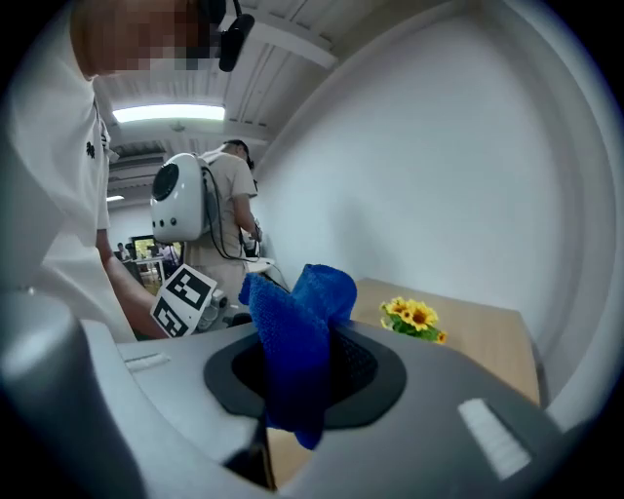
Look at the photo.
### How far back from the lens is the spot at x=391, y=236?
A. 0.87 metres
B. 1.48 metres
A

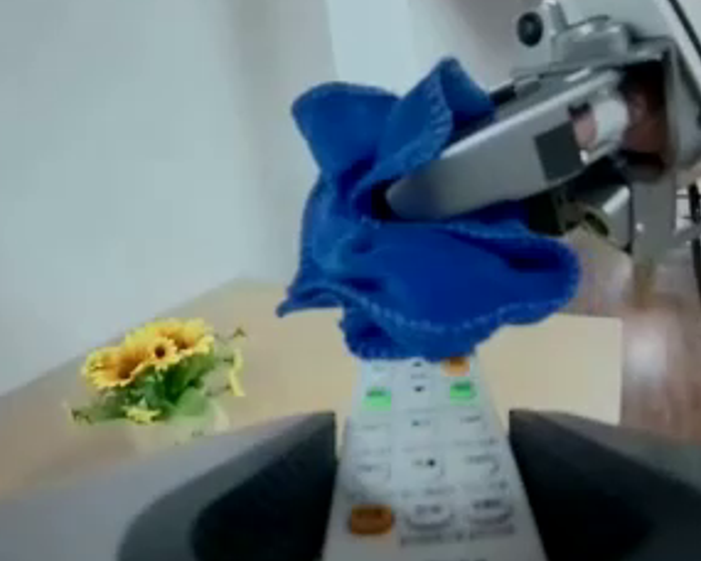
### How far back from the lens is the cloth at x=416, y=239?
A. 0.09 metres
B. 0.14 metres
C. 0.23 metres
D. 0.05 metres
B

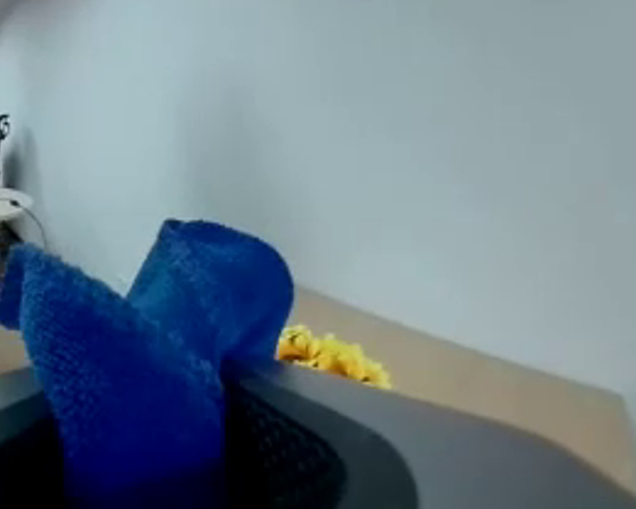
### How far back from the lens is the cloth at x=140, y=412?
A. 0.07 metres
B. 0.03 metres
A

